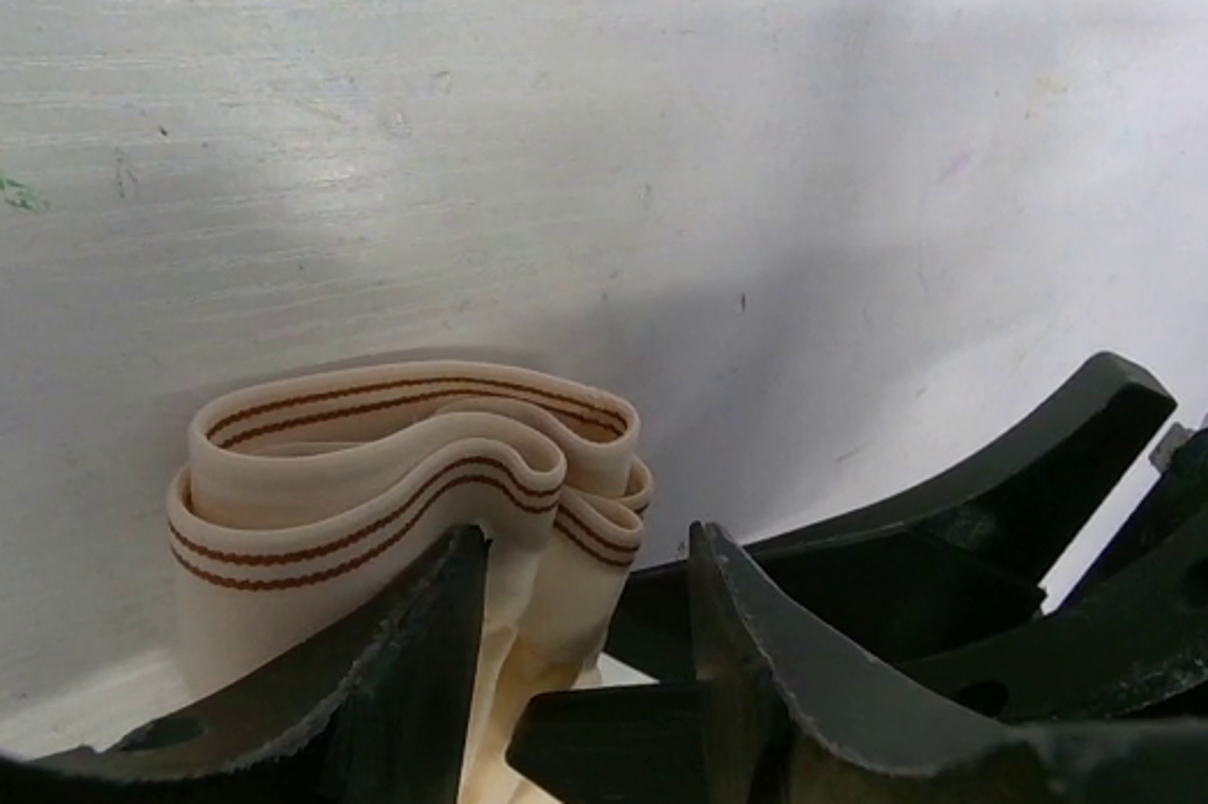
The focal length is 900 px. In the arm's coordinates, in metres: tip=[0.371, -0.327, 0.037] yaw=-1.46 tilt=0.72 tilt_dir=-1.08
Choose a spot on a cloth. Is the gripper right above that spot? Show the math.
Cloth: pixel (316, 484)
Going straight down, the gripper lands at: (587, 531)
Gap right in the image ≈ -0.039 m
Gap up in the image ≈ 0.023 m
Image right, in the arm's axes = (cos(yaw), sin(yaw)) = (cos(-1.46), sin(-1.46)) = (0.111, -0.994)
Image up, in the arm's axes = (-sin(yaw), cos(yaw)) = (0.994, 0.111)
Move = gap right × image right + gap up × image up = -0.039 × (0.111, -0.994) + 0.023 × (0.994, 0.111) = (0.019, 0.041) m
Target = tip + move = (0.371, -0.327) + (0.019, 0.041) = (0.390, -0.286) m
Distance to move = √(0.019² + 0.041²) = 0.045 m
Lined up (within 0.02 m)? 0.045 ≥ 0.02, so no
